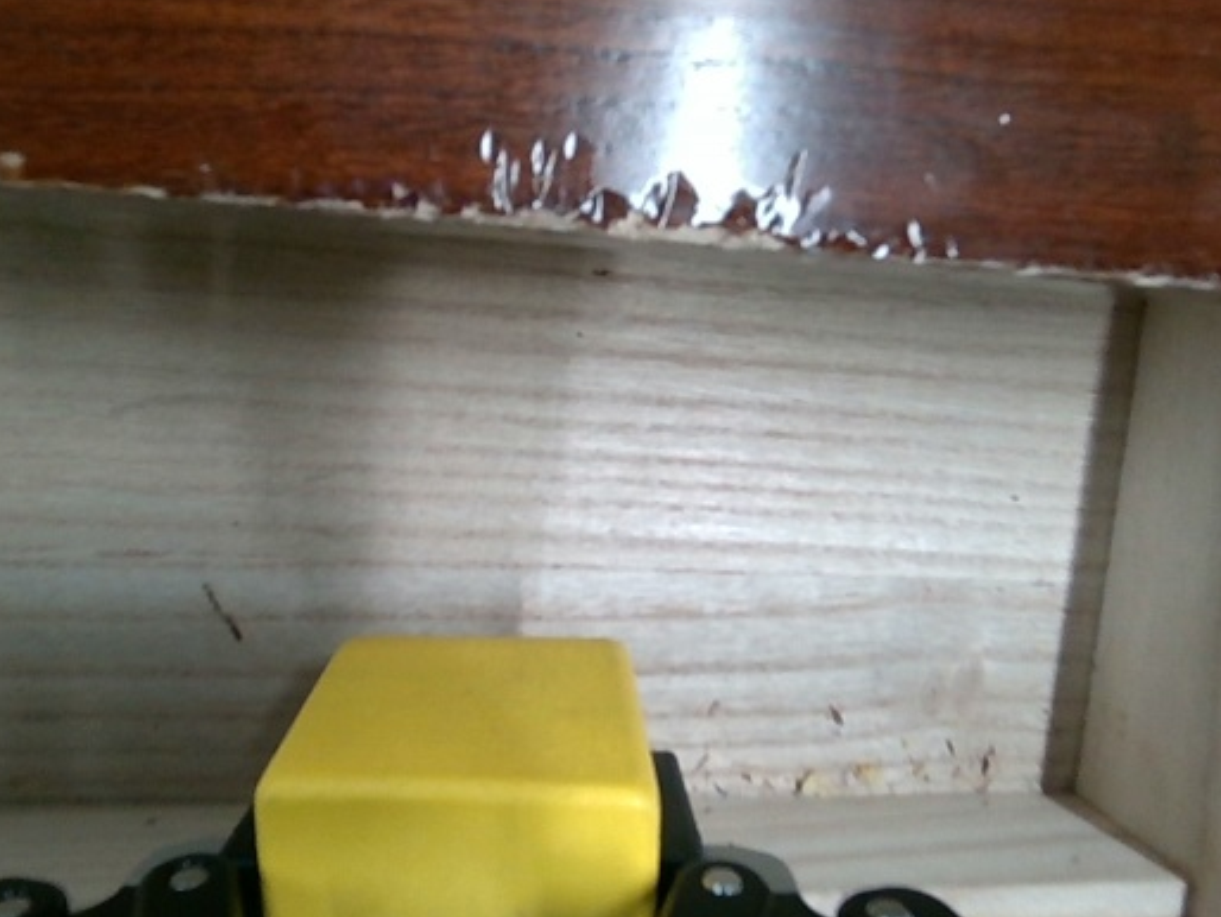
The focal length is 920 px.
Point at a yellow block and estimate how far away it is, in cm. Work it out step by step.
Pixel: (459, 789)
Edges: (257, 835), (656, 835)
Span in the image = 656 - 257 = 399 px
Actual span ~ 4.8 cm
Distance from the camera = focal length * actual span / span in the image = 920 * 4.8 / 399 = 11.1 cm
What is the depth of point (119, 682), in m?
0.196
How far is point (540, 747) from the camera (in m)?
0.117
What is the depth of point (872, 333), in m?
0.206
